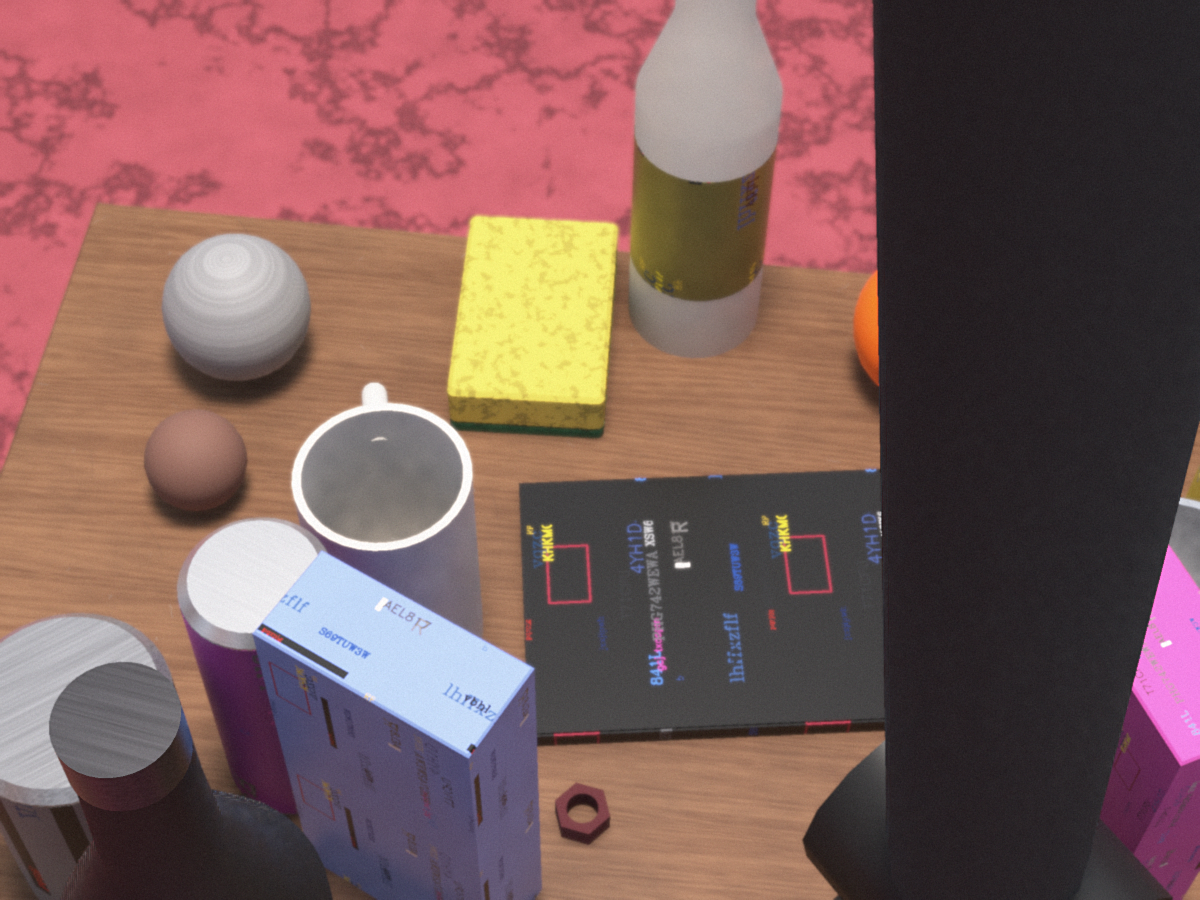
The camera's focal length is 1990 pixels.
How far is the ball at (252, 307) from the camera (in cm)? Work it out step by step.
True size ≈ 6.3 cm
Endpoints: (162, 307), (310, 307)
Size in the image = 310 - 162 = 148 px
Distance = focal length · true size / size in the image = 1990 · 6.3 / 148 = 84.7 cm
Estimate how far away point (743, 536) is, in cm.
83.6
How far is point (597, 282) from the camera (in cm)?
89.2
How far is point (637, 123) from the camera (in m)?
0.814
